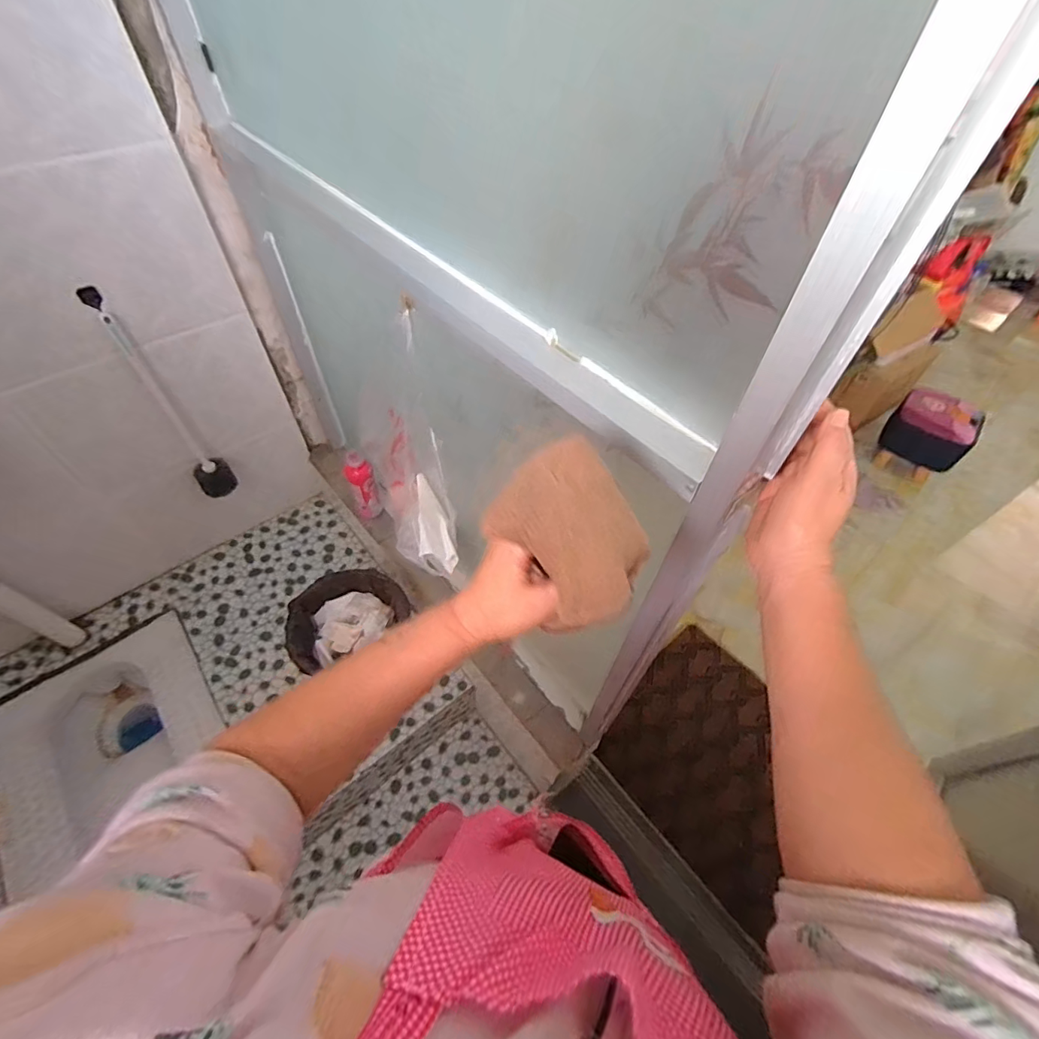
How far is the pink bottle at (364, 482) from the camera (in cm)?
120.3
